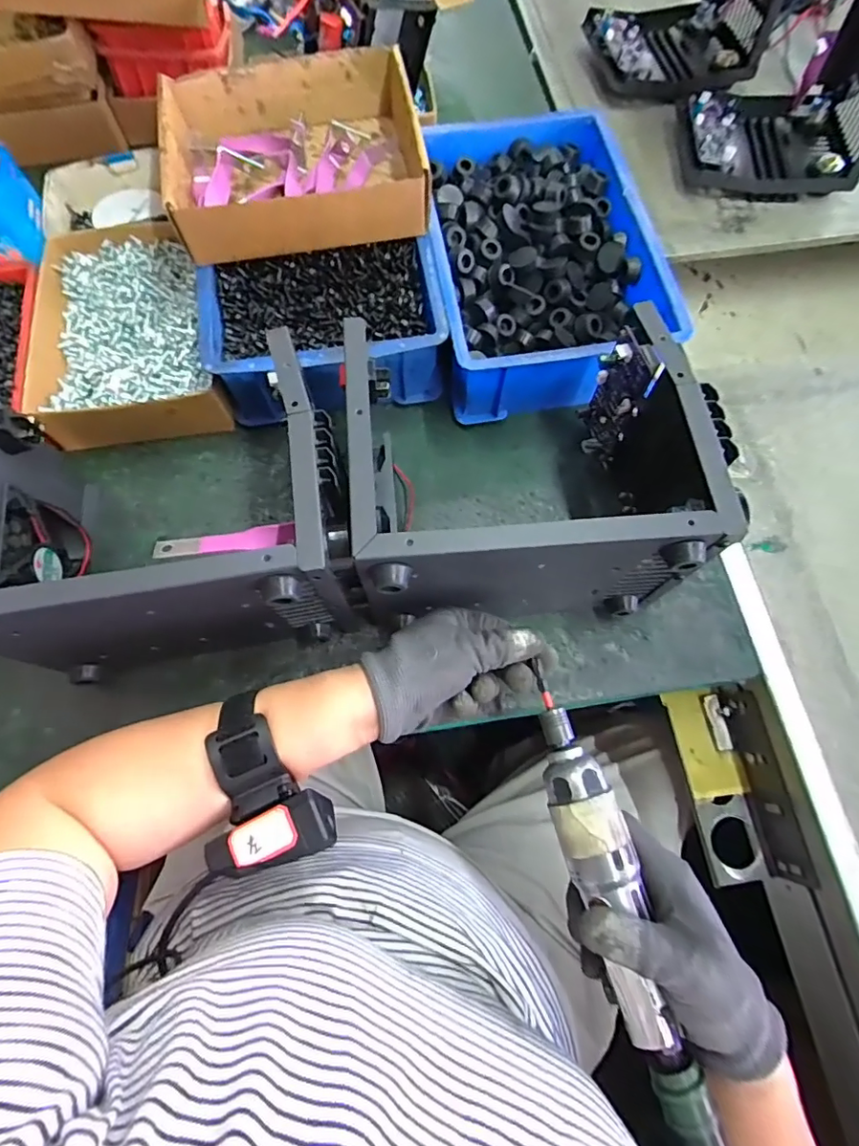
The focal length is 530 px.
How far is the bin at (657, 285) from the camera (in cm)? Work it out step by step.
Edges: (540, 116), (576, 406)
True size ≈ 28.8 cm
Size in the image = √((576 − 540)² + (406 − 116)²) = 292 px
Depth = focal length × true size ÷ size in the image = 530 × 28.8 ÷ 292 = 52.3 cm
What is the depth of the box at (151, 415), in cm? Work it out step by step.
Edges: (129, 223), (129, 445)
True size ≈ 21.0 cm
Size in the image = 445 − 223 = 222 px
Depth = focal length × true size ÷ size in the image = 530 × 21.0 ÷ 222 = 50.1 cm
